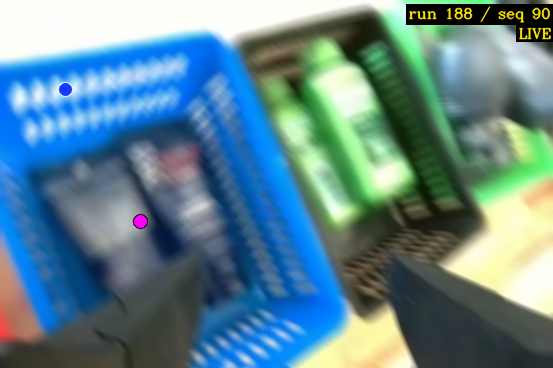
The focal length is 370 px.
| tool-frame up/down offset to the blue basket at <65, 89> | Up 4.7 centimeters |
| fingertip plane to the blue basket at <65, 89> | 6.1 centimeters |
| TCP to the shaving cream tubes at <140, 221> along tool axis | 7.3 centimeters |
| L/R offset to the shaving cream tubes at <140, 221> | Left 7.1 centimeters |
